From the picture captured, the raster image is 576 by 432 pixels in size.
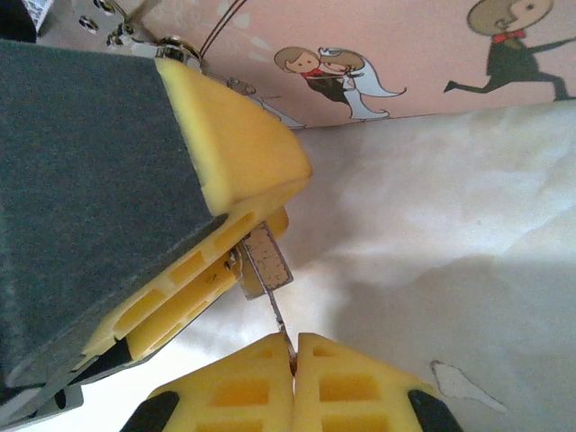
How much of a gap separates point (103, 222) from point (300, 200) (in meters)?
0.086

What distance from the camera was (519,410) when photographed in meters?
0.071

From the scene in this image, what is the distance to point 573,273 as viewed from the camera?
0.072 metres

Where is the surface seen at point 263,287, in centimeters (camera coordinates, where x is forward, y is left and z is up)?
(8.8, 0.6, -1.7)

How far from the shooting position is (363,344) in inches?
3.88

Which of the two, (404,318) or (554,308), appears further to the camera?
(404,318)

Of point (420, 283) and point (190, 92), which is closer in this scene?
point (190, 92)

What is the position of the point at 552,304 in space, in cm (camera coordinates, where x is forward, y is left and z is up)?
(7.3, -5.5, -1.8)

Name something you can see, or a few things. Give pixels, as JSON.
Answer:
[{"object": "thin key", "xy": [280, 318]}]

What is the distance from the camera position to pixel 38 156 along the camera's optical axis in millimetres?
53

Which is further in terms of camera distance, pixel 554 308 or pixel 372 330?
pixel 372 330

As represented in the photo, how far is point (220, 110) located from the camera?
6.8 centimetres

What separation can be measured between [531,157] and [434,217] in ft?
0.085

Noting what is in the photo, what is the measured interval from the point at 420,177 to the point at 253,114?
0.053 metres

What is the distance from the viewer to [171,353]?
0.524ft

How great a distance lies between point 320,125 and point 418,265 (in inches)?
2.50

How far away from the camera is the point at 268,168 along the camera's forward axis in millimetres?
72

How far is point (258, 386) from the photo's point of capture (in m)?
0.070
